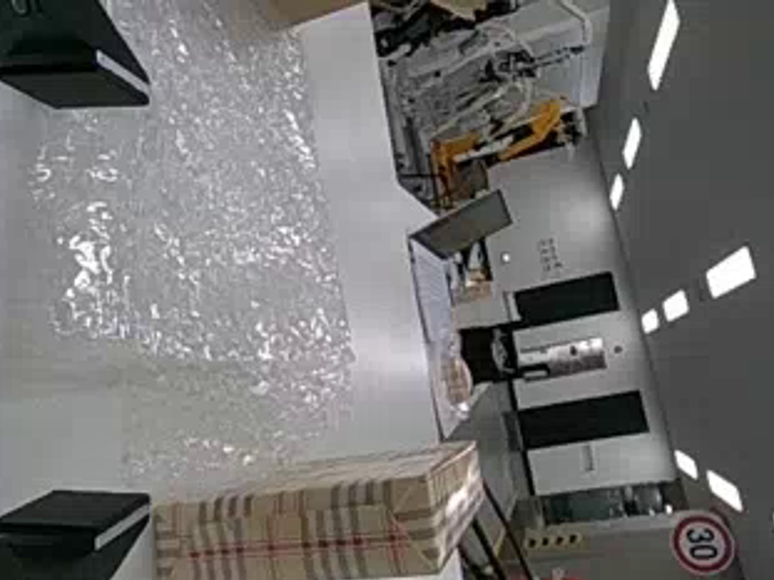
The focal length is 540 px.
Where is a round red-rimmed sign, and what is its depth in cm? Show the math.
Position in the image: (703, 541)
Edges: (683, 566), (723, 525)
Span in pixels = √((723 − 683)² + (566 − 525)²) = 57 px
Actual span ≈ 43.2 cm
Distance = focal length × actual span ÷ span in pixels = 540 × 43.2 ÷ 57 = 409.3 cm
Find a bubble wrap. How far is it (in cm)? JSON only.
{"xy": [177, 195], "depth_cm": 24.8}
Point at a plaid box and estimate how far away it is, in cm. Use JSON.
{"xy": [362, 516], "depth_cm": 16.9}
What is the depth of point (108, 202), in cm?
20.4
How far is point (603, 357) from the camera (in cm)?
646.5
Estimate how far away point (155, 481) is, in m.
0.19
